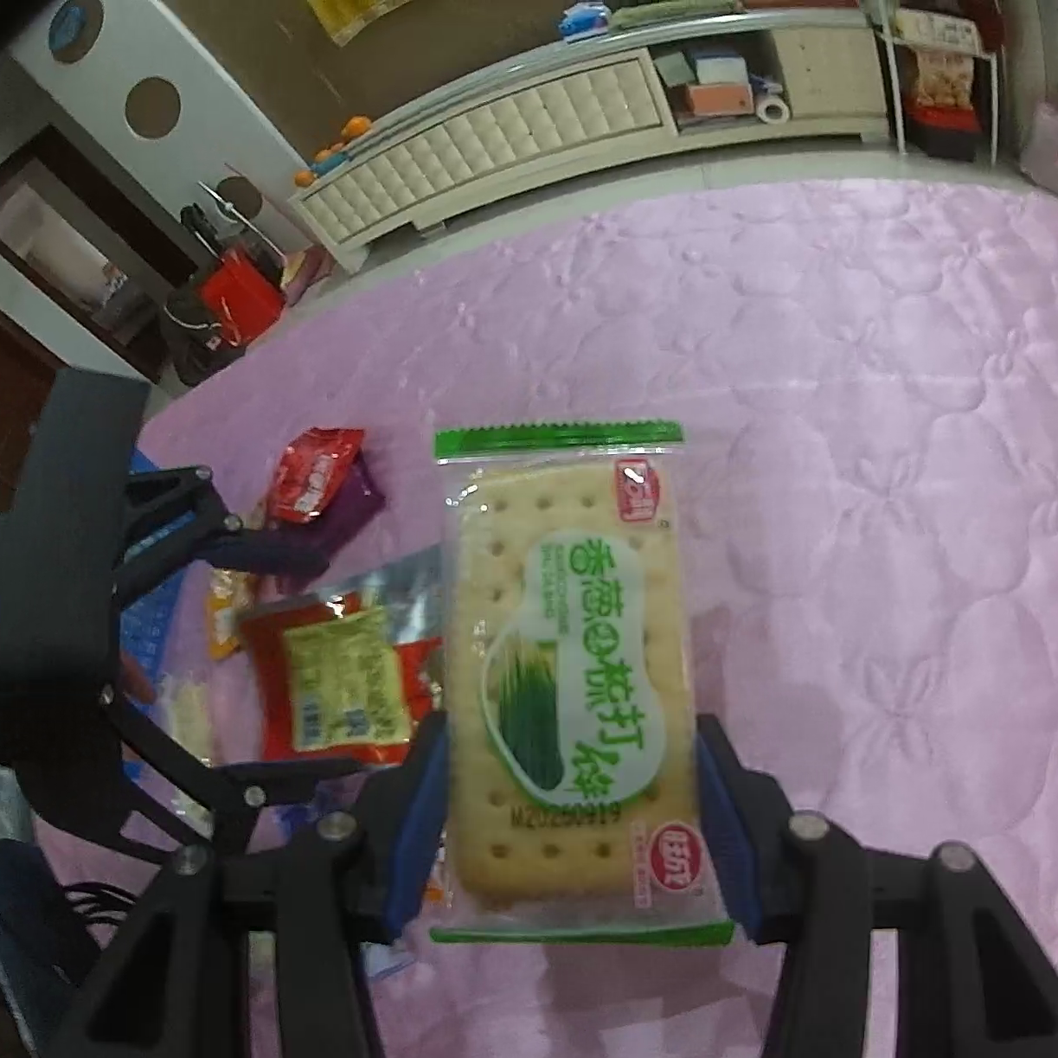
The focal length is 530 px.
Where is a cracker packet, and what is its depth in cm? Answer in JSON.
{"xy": [575, 837], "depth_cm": 9.5}
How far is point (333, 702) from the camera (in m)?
0.21
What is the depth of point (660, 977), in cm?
12.7
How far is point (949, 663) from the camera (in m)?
0.13
